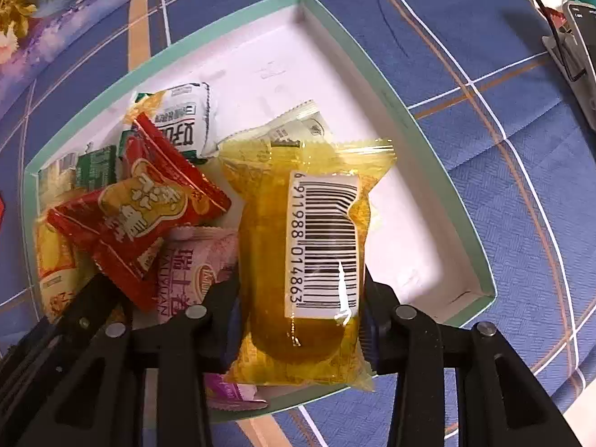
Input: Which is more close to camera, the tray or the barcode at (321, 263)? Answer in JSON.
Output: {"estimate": "barcode"}
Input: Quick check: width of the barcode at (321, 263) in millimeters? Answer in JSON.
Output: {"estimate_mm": 22}
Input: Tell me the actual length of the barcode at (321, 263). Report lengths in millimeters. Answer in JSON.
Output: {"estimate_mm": 47}
